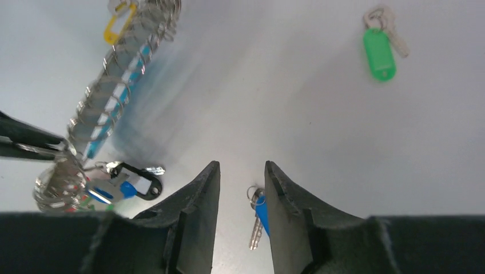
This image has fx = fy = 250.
For the green key, what's the left/right correction for the gripper? In inches, please. Reply in plain English.

The side offset from the fingertips to the green key works out to 4.7 in right.

How much approach distance remains between the fingertips and the green key? In inches, please. Reply in plain English.

Only counting the approach direction, the green key is forward of the fingertip plane by 4.1 in.

